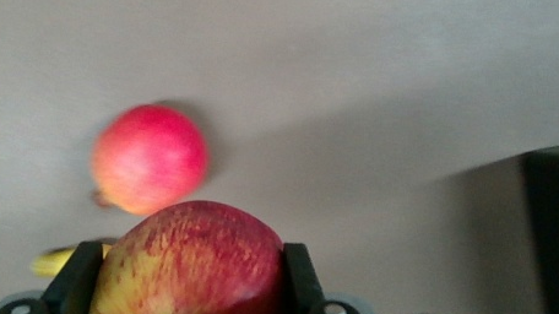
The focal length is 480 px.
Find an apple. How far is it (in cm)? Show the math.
Location: (186, 292)
Opposite edges: (93, 295), (283, 295)
Apparent size = 283 - 93 = 190 px
True size: about 5.4 cm
Distance = focal length * true size / apparent size = 480 * 5.4 / 190 = 13.6 cm
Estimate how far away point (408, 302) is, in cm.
37.9
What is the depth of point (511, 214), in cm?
38.2
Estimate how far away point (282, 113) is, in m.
0.375
